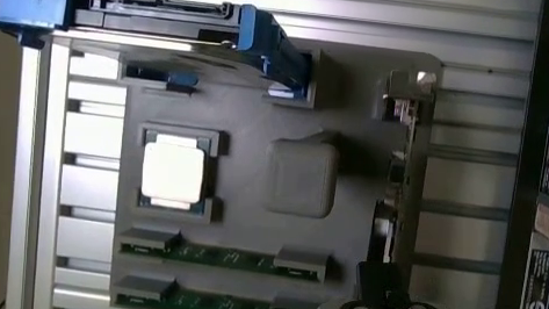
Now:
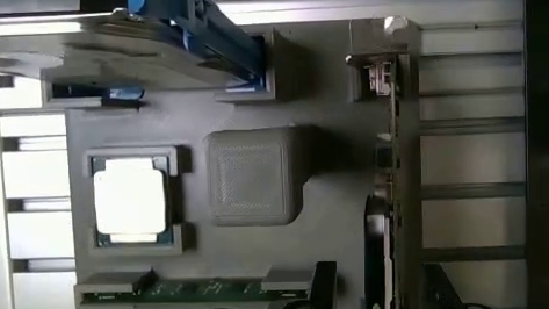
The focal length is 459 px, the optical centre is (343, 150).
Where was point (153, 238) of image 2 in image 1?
[187, 207]
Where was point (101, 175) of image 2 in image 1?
[151, 146]
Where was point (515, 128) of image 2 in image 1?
[509, 163]
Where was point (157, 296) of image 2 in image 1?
[183, 256]
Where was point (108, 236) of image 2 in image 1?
[149, 198]
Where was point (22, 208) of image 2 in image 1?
[75, 162]
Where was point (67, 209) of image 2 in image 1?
[115, 169]
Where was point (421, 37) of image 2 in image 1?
[442, 73]
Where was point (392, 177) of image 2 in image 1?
[401, 190]
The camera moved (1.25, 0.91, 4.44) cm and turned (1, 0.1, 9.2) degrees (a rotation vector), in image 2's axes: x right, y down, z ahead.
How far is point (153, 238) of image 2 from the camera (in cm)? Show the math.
Match in image 1: (187, 207)
Lens distortion: small
Corrected for the turn = (187, 207) rotated by (-1, -0.1, -9.2) degrees = (197, 240)
Parallax in x = 197 - 153 = 44 px
Pixels from centre = 197 - 343 = -146 px
Depth = (focal length * move right - pixels from centre * move ahead) / parallax = (459 * 1.25 - (-146) * 4.44) / 44 = (573.75 - (-648.24)) / 44 = 1221.99 / 44 = 27.8 cm
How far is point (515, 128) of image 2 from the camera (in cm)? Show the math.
Match in image 1: (509, 163)
Lens distortion: small
Corrected for the turn = (509, 163) rotated by (-1, -0.1, -9.2) degrees = (509, 144)
Parallax in y = 144 - 128 = 16 px
Pixels from centre = 144 - 150 = -6 px
Depth = (focal length * move down - pixels from centre * move ahead) / parallax = (459 * 0.91 - (-6) * 4.44) / 16 = (417.69 - (-26.64)) / 16 = 444.33 / 16 = 27.8 cm
